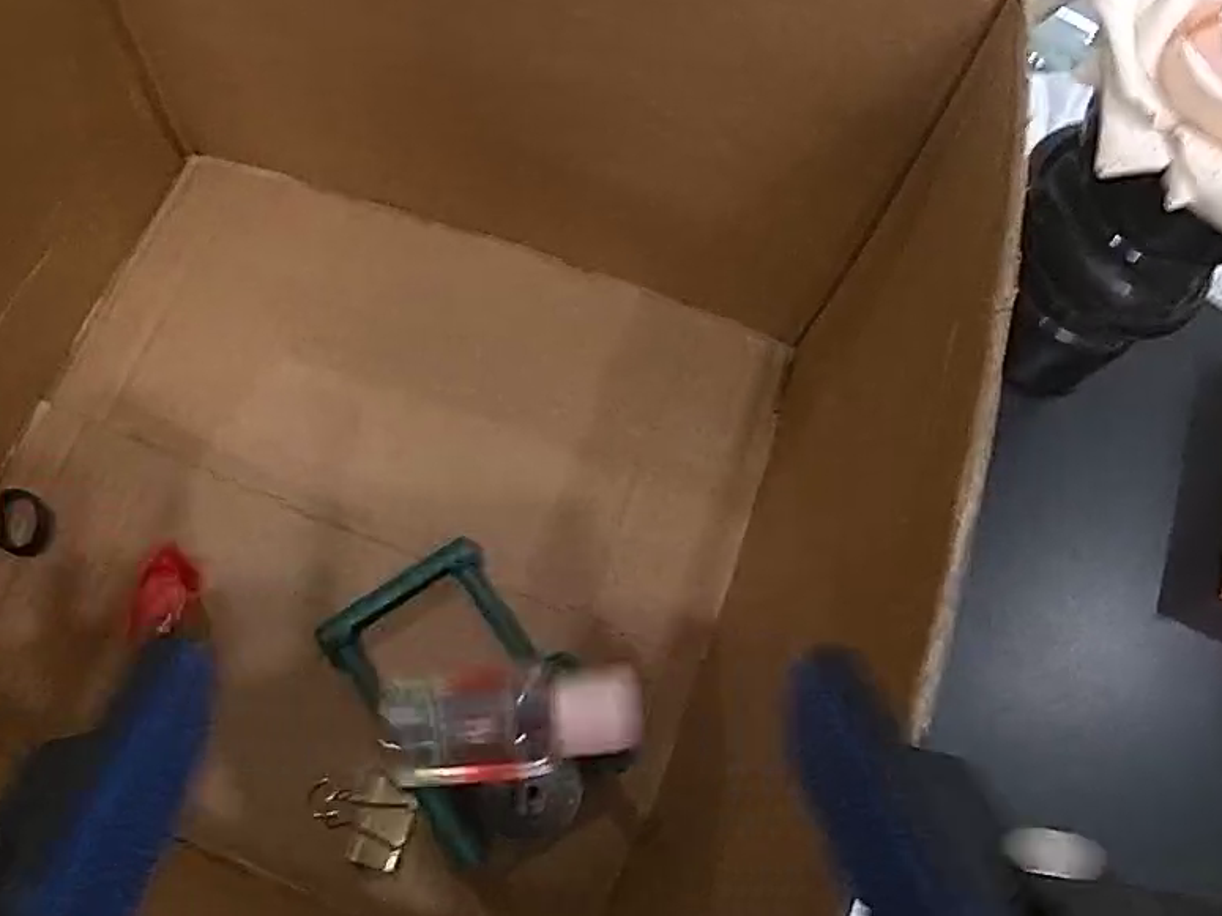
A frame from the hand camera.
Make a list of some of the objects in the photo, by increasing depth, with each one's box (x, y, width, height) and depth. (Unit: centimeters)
gold binder clip: [309, 769, 109, 106], 31.1 cm
red plastic object: [126, 544, 77, 99], 33.4 cm

